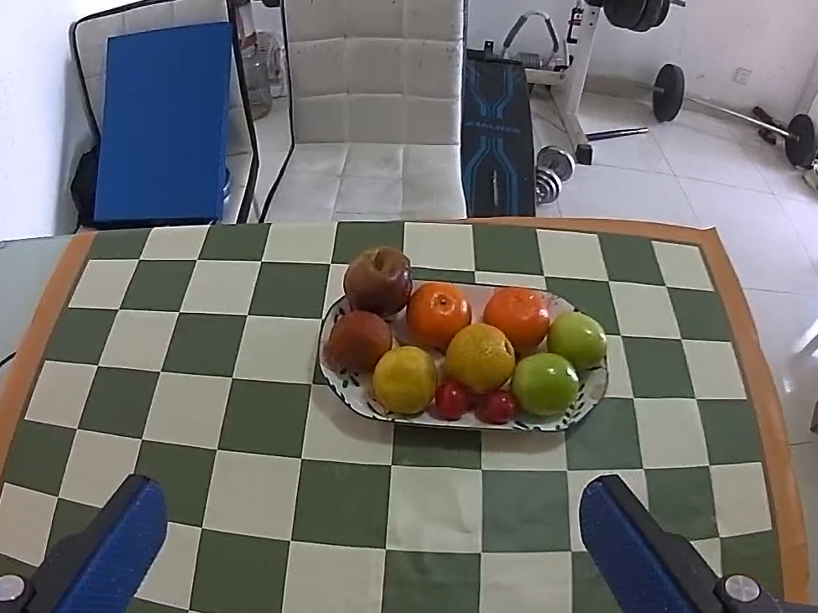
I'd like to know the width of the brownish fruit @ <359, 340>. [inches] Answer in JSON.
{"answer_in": 2.2}
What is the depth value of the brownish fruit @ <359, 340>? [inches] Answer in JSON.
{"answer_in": 17.9}
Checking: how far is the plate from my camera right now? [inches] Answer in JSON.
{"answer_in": 18.5}
